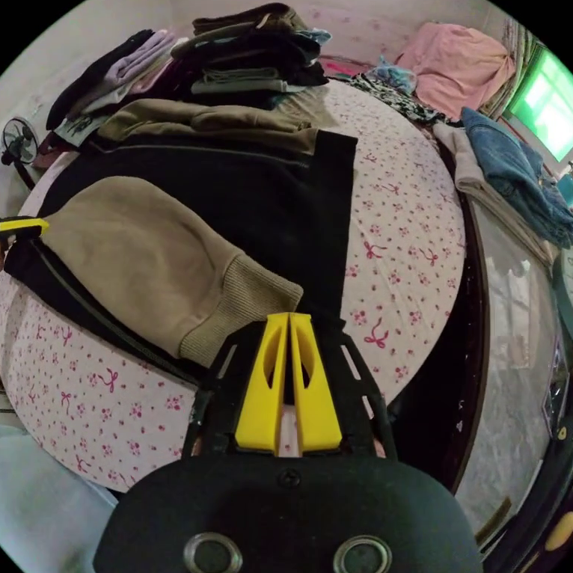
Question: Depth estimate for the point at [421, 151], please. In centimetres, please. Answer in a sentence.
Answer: The point at [421, 151] has a depth from the camera of 34.4 cm.

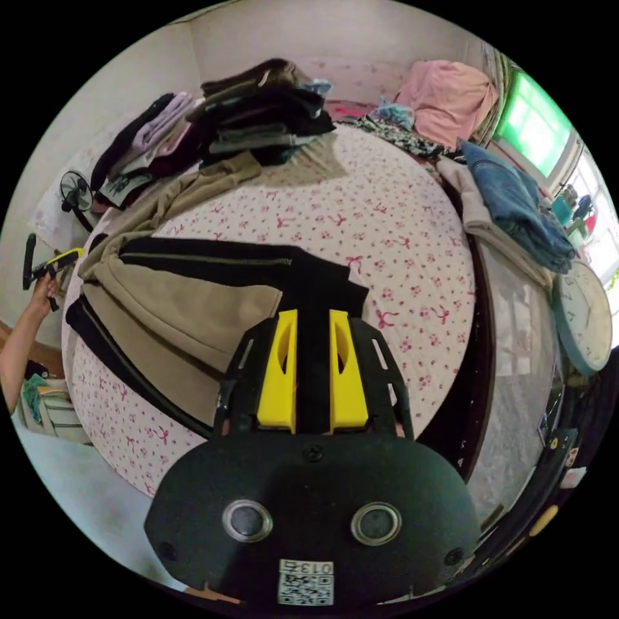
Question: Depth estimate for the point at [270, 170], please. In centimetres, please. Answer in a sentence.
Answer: The point at [270, 170] has a depth from the camera of 31.4 cm.

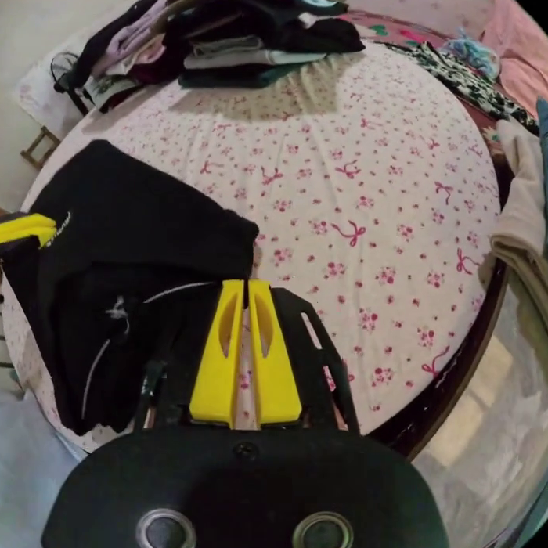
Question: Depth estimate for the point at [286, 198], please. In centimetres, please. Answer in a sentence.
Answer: The point at [286, 198] has a depth from the camera of 21.1 cm.

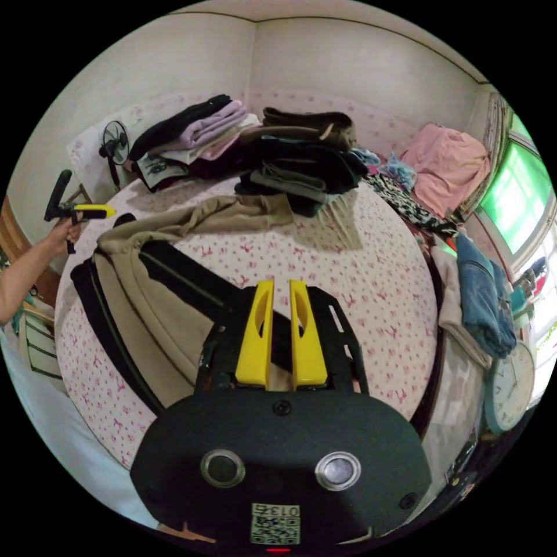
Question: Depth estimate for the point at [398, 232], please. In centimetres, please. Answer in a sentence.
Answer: The point at [398, 232] has a depth from the camera of 41.3 cm.

